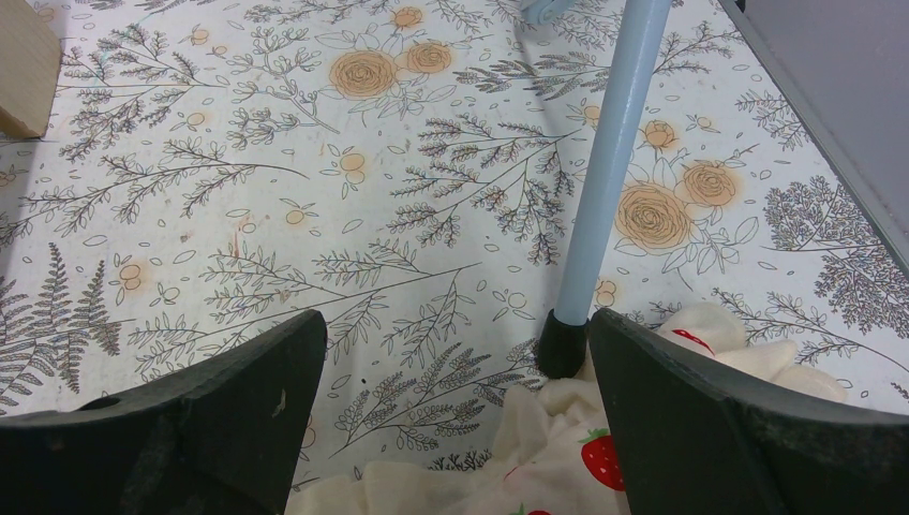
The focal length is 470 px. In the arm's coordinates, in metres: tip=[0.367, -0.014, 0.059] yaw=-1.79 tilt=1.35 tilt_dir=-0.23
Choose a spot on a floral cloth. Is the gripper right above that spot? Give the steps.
Floral cloth: at (308, 155)
Where the gripper would land: (454, 365)
Error right in the picture ≈ -0.078 m
Error up in the picture ≈ 0.112 m
Picture right, in the arm's axes = (cos(yaw), sin(yaw)) = (cos(-1.79), sin(-1.79)) = (-0.217, -0.976)
Picture up, in the arm's axes = (-sin(yaw), cos(yaw)) = (0.976, -0.217)
Move = error right * picture right + error up * picture up = -0.078 * (-0.217, -0.976) + 0.112 * (0.976, -0.217) = (0.126, 0.052) m
Goal = tip + move = (0.367, -0.014) + (0.126, 0.052) = (0.493, 0.038) m
Distance to move = sqrt(0.126^2 + 0.052^2) = 0.136 m
Lined up (within 0.02 m)? 0.136 >= 0.02, so no
